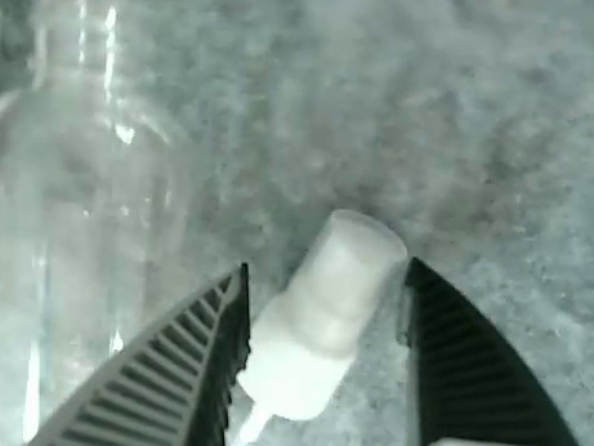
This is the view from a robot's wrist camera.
Out of the thin dip tube at (248, 435) and point (534, 440), closest to the camera is point (534, 440).
From the viewpoint of this photo, point (94, 79) is 13 cm away.
As the crow flies, the thin dip tube at (248, 435) to point (153, 191) is 7 cm.
Relative to the camera, point (525, 70) sits at a depth of 11 cm.
